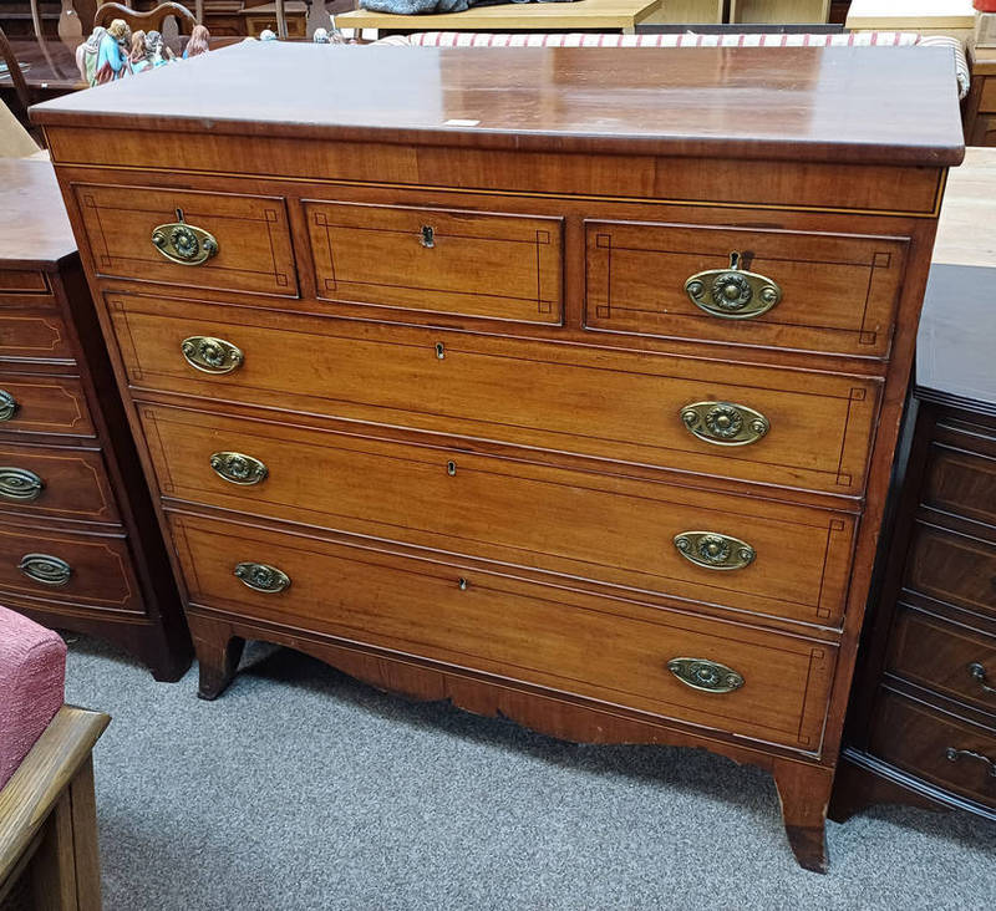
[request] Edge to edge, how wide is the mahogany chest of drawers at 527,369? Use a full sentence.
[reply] The width across the mahogany chest of drawers at 527,369 works out to 4 feet.
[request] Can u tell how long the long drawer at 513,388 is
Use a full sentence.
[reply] In real life, the long drawer at 513,388 is about 3 feet long.
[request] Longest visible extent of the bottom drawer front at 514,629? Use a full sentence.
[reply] The object referred to as the bottom drawer front at 514,629 is roughly 3 feet long.
